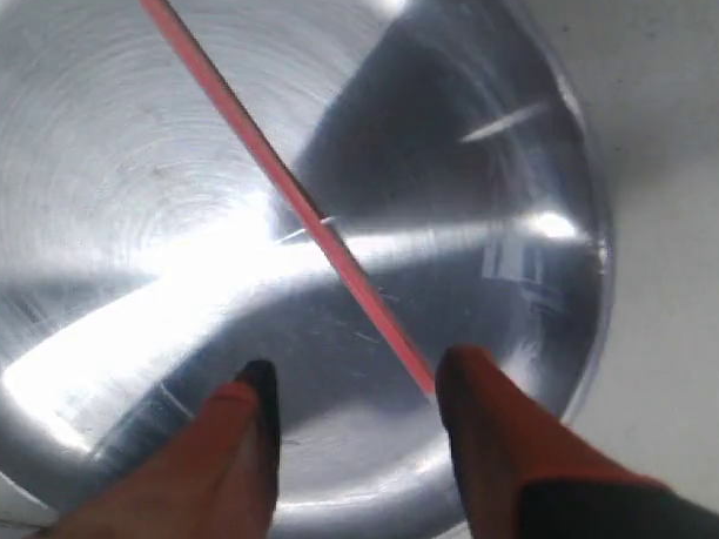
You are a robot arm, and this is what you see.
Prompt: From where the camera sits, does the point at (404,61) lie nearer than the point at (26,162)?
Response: yes

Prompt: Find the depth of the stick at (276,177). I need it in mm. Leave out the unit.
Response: 190

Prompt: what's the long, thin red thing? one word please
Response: stick

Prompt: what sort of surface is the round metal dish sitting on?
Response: a plain greyish surface

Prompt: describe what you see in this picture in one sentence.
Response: a thin red stick lies across a shiny round metal dish, with the dark tips of a gripper reaching in from the bottom.

